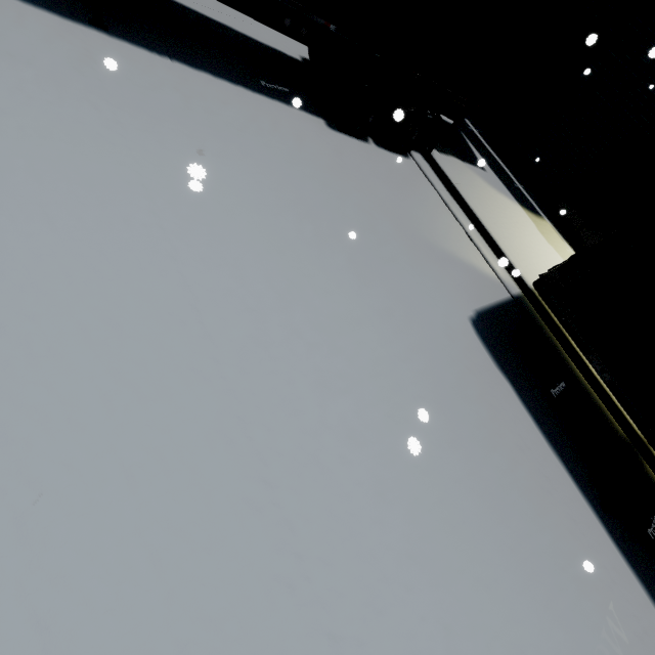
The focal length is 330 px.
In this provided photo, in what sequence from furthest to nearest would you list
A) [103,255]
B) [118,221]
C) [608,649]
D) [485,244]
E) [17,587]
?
[485,244]
[608,649]
[118,221]
[103,255]
[17,587]

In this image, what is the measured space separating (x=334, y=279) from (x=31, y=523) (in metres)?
3.83

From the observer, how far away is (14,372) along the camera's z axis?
253 cm

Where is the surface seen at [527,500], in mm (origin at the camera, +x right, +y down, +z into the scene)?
(2704, 2344, 4426)

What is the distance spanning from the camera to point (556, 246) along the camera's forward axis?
930 centimetres

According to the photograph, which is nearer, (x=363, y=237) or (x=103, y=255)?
(x=103, y=255)

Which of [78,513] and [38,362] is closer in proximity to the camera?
[78,513]

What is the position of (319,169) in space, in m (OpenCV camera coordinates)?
(-0.14, -2.86, 5.92)

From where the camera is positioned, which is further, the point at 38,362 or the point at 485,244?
the point at 485,244

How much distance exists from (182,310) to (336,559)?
9.19 ft

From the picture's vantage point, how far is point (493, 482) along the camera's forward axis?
4285mm

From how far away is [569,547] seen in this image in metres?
4.39

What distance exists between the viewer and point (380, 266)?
17.6ft

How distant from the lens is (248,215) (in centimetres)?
450

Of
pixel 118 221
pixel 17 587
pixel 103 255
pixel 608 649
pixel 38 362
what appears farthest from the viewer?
pixel 608 649

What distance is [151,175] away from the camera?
4.04m

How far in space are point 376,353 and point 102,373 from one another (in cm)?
303

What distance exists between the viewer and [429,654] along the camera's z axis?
117 inches

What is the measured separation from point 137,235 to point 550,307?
5553mm

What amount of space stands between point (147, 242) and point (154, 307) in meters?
0.83

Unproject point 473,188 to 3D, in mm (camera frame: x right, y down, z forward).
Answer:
(3716, -3533, 8344)

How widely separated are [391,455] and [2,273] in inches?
162

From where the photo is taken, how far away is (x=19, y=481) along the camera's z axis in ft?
7.43
